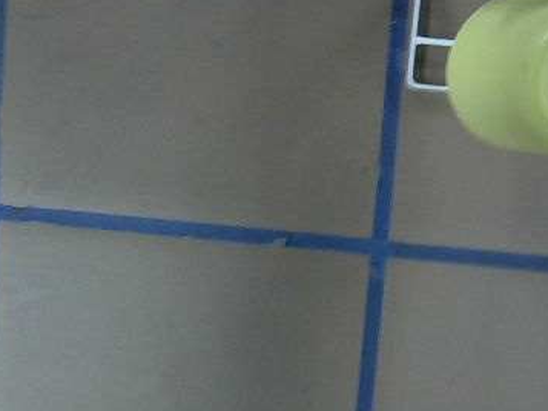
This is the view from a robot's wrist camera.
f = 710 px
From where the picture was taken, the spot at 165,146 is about 43.0 cm away.
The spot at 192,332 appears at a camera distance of 43.7 cm.
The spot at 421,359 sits 43.0 cm from the camera.
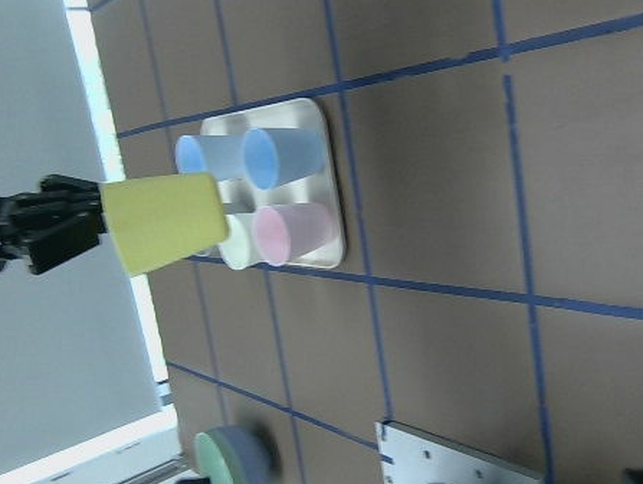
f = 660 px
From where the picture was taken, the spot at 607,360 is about 58.9 cm away.
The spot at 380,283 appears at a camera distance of 81.9 cm.
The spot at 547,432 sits 66.3 cm from the camera.
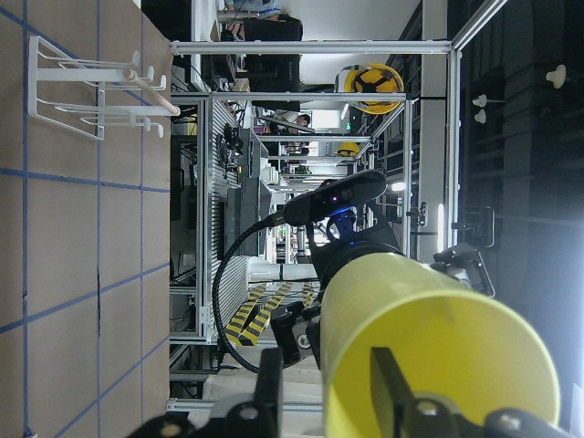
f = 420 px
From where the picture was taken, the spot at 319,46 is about 141.4 cm away.
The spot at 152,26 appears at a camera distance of 120.6 cm.
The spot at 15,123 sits 65.2 cm from the camera.
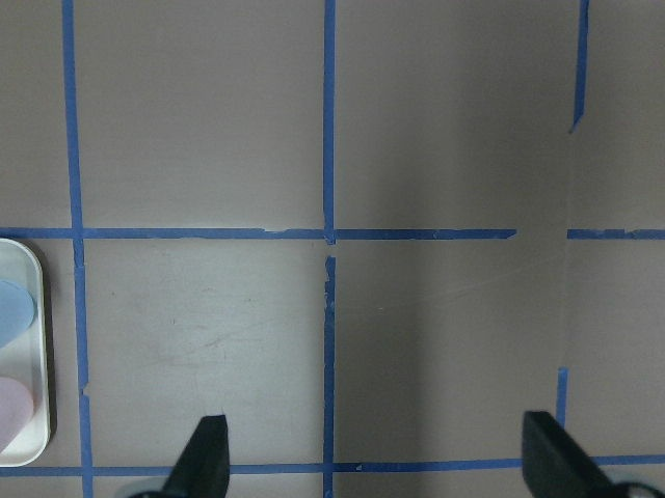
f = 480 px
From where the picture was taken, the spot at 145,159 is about 45.6 cm away.
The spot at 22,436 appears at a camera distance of 46.8 cm.
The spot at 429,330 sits 48.4 cm from the camera.
